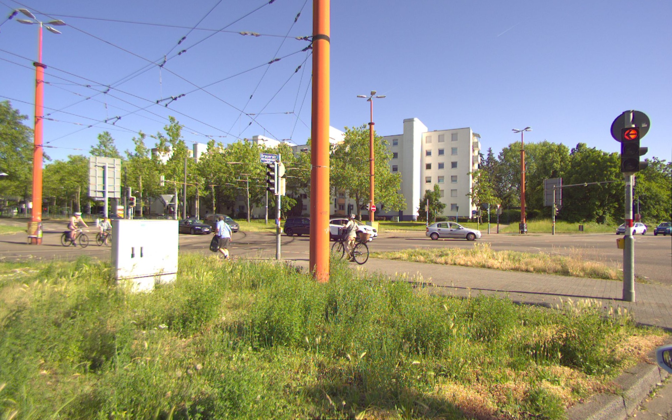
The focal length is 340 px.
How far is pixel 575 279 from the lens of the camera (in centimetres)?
845

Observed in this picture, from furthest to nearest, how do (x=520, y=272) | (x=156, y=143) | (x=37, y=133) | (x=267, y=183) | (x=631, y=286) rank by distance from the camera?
(x=156, y=143) → (x=37, y=133) → (x=267, y=183) → (x=520, y=272) → (x=631, y=286)

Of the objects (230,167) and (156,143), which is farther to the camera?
(230,167)

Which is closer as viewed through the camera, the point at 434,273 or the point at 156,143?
the point at 434,273

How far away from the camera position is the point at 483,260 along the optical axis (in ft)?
37.6

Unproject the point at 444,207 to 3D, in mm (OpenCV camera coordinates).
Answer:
(21999, -1025, 71361)

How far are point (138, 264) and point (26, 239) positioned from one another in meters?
21.0

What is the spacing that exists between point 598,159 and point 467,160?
21367 mm

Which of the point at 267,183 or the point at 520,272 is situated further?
the point at 267,183

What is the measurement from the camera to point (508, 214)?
212 ft

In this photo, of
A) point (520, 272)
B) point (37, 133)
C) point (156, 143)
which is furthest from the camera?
point (156, 143)

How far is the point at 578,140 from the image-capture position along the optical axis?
77057 mm

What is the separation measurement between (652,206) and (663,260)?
257 feet

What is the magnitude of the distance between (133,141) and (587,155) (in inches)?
2844

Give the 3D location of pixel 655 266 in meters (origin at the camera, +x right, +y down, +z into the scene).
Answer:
(9.82, 1.60, 10.68)

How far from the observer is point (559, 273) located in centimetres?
934

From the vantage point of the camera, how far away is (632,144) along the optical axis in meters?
6.33

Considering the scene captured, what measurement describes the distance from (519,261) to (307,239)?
22.7 feet

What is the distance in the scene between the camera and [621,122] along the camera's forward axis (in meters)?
6.68

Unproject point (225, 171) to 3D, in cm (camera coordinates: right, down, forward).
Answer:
(-1997, -694, 6076)

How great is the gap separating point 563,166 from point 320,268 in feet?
233

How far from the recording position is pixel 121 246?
21.3 feet

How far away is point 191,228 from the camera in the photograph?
3178cm
